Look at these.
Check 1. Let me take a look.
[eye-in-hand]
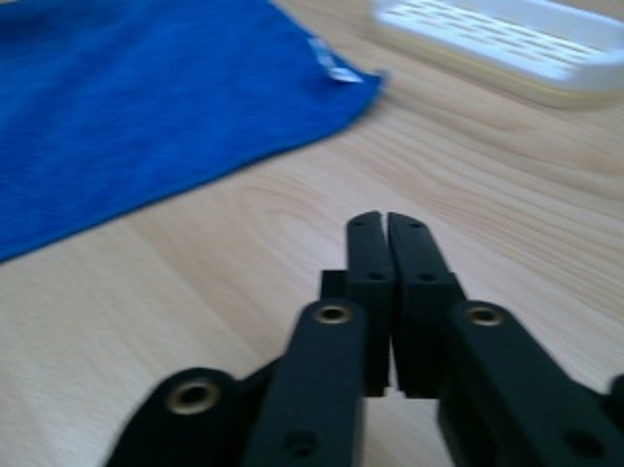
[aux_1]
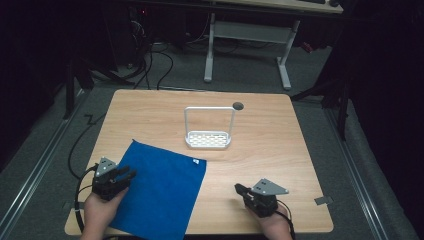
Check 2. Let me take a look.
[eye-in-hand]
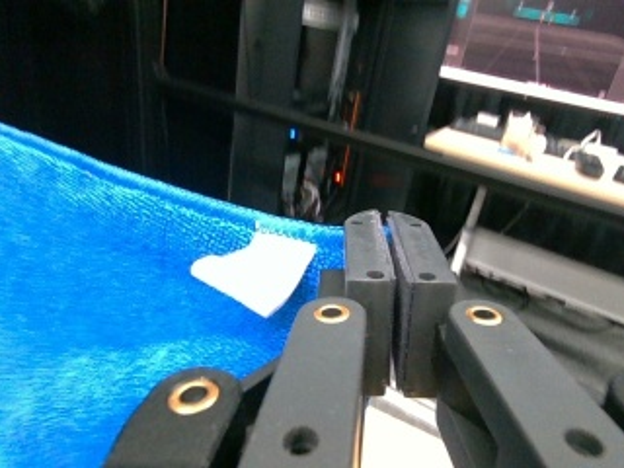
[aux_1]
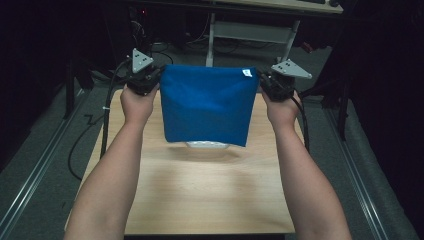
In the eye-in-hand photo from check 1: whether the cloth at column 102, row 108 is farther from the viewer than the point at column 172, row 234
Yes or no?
Yes
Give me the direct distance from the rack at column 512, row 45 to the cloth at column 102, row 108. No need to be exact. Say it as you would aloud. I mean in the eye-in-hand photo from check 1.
Twenty-four centimetres
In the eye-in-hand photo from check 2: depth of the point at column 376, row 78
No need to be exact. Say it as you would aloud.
One hundred seventy-nine centimetres
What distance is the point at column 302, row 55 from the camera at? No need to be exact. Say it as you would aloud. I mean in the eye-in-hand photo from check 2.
One hundred seventy-three centimetres
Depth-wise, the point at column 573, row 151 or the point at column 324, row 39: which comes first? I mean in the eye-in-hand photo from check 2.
The point at column 573, row 151
